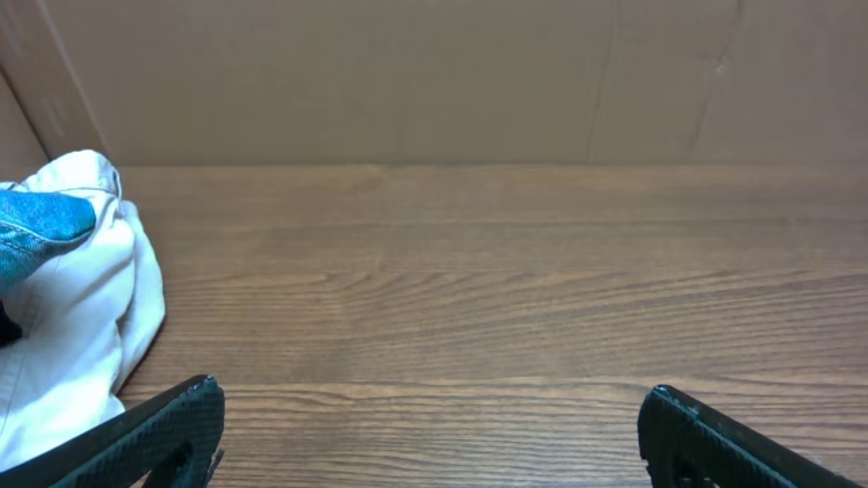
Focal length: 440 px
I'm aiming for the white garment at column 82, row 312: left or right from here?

Left

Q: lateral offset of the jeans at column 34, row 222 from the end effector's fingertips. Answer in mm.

187mm to the left

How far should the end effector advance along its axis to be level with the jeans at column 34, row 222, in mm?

116mm

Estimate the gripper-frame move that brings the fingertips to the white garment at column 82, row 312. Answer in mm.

234mm to the left; 95mm down; 168mm forward

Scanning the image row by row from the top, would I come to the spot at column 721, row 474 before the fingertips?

No

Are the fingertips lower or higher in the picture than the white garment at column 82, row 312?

Lower

